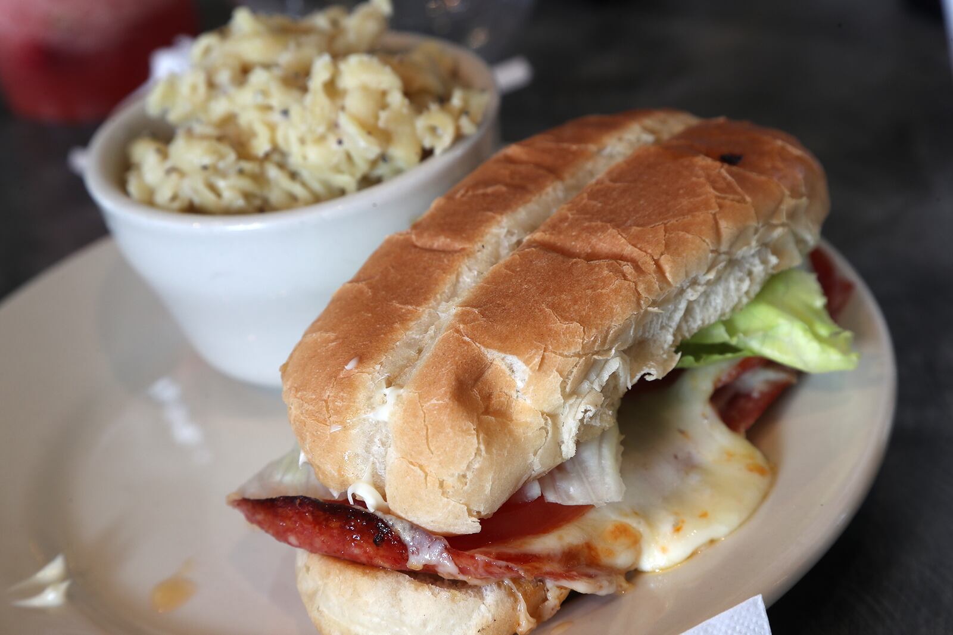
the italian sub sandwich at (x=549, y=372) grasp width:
10.3 centimeters.
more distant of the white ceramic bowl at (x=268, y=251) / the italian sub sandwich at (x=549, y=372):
The white ceramic bowl.
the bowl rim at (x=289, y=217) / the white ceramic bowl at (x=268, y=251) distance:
1.3 centimeters.
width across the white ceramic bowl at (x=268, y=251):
10.7 centimeters.
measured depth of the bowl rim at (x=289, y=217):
34.7 centimeters.
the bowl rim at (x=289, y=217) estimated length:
11.7 centimeters.
